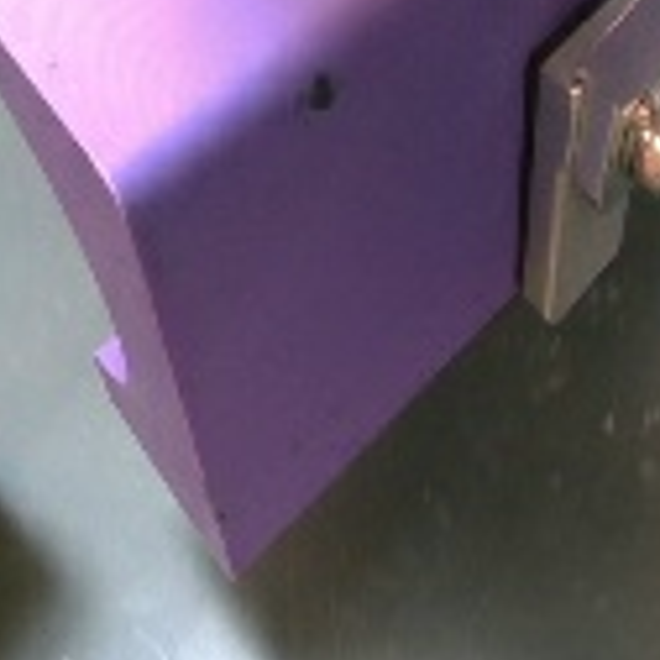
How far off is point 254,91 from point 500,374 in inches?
3.84

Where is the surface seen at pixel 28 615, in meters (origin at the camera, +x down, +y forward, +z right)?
(0.039, 0.154, -0.053)

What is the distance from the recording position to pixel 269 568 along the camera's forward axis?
0.504ft

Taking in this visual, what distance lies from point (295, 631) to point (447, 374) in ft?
0.163

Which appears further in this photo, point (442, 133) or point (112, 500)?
point (112, 500)

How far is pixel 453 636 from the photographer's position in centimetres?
14.4

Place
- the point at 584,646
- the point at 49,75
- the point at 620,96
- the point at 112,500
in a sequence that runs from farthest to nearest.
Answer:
the point at 112,500, the point at 584,646, the point at 620,96, the point at 49,75

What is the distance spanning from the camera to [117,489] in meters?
0.164

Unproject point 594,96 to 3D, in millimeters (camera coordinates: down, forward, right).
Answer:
(-23, 105, 35)

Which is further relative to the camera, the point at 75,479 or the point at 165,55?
the point at 75,479

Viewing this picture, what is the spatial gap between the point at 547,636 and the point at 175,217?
9.5cm

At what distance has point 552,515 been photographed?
0.153m

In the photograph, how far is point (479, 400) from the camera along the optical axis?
0.165 m

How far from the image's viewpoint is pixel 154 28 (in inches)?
3.42

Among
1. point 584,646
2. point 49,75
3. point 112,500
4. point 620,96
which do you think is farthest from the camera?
point 112,500

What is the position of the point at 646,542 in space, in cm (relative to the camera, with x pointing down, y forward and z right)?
(3.0, 14.8, 6.0)

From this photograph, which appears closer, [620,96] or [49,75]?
[49,75]

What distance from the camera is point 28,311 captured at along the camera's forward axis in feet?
0.606

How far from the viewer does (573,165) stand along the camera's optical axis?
11.2cm

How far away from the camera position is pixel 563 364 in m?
0.167

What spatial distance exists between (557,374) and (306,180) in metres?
0.092

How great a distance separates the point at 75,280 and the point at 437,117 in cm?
11.1
